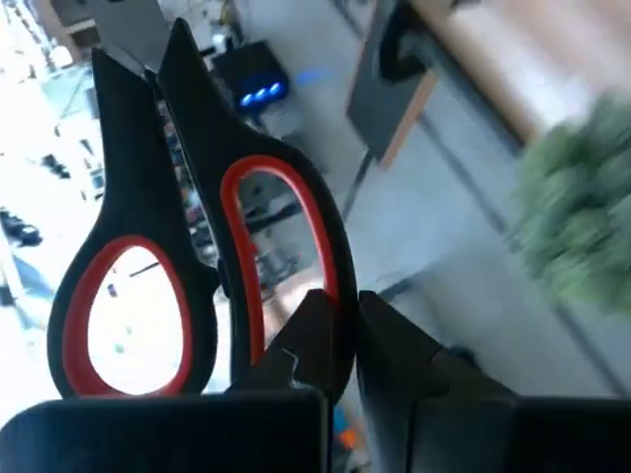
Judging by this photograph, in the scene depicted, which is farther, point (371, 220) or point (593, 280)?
point (371, 220)

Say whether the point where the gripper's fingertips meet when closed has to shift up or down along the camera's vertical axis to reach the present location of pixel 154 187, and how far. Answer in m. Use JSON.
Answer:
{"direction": "up", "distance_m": 0.033}

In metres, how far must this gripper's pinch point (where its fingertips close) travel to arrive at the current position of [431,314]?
2.82

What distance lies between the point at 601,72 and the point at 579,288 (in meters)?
0.18

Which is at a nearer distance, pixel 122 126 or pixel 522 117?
pixel 122 126

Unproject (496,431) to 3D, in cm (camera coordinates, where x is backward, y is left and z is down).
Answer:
(-3.9, -1.7, 1.8)

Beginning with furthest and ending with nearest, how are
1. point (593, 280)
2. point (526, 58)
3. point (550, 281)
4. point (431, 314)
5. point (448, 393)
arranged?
1. point (431, 314)
2. point (526, 58)
3. point (550, 281)
4. point (593, 280)
5. point (448, 393)

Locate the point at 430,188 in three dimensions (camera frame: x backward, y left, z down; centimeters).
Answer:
(-213.0, -57.4, -23.9)

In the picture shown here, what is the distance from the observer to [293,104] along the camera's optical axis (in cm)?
331.2

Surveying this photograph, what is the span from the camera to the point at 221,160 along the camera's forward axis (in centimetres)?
10.9

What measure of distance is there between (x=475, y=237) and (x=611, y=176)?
1870mm

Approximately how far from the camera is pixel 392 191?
2522 millimetres

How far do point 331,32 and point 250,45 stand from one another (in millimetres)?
1213

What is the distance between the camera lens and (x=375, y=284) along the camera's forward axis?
3355 mm

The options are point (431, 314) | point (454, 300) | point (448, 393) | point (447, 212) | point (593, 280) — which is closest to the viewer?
point (448, 393)

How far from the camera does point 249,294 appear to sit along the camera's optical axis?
0.347 feet

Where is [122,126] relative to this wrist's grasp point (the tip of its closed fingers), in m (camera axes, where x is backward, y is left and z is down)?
(-0.006, 0.063, -0.050)

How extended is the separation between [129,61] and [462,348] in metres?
2.77

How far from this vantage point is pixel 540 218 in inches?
9.85

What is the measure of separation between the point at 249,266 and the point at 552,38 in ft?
1.17

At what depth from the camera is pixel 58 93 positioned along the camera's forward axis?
3.92 meters

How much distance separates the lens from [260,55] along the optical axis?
3245 millimetres

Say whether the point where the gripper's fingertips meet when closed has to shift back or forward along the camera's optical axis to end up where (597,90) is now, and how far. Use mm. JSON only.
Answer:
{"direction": "forward", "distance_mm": 218}

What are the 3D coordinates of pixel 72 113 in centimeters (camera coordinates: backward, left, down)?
(-393.9, 225.7, -114.2)

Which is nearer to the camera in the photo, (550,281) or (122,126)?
(122,126)

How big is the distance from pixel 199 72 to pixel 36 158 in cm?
449.6

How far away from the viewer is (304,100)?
3.09m
